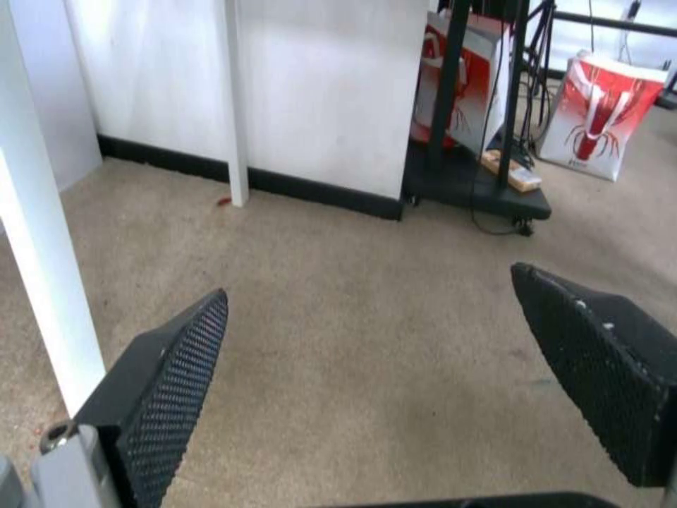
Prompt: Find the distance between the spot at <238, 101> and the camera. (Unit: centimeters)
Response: 83.3 cm

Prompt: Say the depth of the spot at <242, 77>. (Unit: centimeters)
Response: 86.7 cm

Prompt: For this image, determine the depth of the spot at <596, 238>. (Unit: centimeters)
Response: 103.9 cm

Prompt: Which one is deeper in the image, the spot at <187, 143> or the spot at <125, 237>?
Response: The spot at <187, 143>

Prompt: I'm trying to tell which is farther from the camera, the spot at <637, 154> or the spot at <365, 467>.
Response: The spot at <637, 154>

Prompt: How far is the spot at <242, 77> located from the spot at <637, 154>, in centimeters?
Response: 186.0 cm

